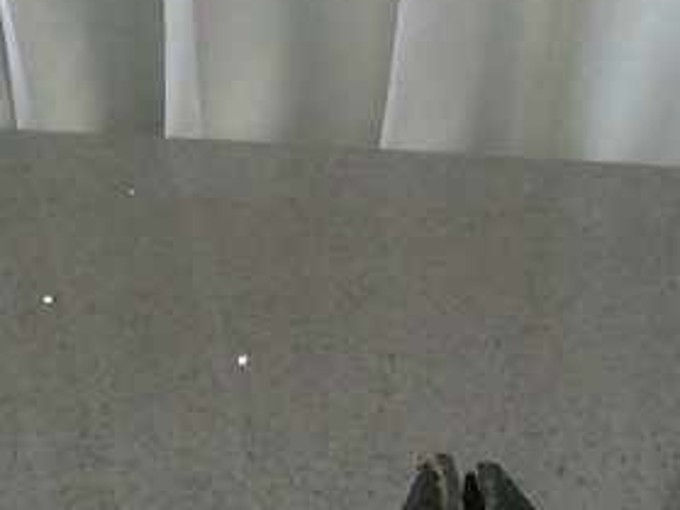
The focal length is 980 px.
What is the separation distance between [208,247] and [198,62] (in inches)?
6.02

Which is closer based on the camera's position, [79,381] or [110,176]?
[79,381]

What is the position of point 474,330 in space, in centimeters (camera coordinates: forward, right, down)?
(50.8, 7.0, 4.0)

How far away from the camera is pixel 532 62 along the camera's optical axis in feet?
2.17

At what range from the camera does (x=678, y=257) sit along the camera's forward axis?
568 millimetres

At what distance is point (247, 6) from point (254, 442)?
0.33 m

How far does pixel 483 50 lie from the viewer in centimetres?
64.8

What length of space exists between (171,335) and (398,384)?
124 millimetres

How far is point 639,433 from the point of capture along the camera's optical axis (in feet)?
1.43

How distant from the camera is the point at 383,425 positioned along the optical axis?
444mm

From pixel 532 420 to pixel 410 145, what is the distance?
29.4 cm

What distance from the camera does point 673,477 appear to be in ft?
1.35

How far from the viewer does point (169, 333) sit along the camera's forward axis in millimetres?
512

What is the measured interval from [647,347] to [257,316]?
0.20 m

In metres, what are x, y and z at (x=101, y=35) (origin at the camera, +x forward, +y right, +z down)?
(0.690, -0.167, -0.153)

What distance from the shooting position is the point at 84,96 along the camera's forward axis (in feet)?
2.35

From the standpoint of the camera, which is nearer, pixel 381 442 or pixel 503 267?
pixel 381 442

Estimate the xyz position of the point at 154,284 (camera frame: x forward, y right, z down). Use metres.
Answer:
(0.553, -0.104, 0.017)

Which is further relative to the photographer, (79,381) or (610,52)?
(610,52)

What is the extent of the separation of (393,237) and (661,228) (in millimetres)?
167

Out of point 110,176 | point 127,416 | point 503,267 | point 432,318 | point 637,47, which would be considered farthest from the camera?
point 110,176

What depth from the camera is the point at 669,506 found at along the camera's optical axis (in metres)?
0.40

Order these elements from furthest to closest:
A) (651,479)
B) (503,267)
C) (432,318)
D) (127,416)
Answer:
1. (503,267)
2. (432,318)
3. (127,416)
4. (651,479)
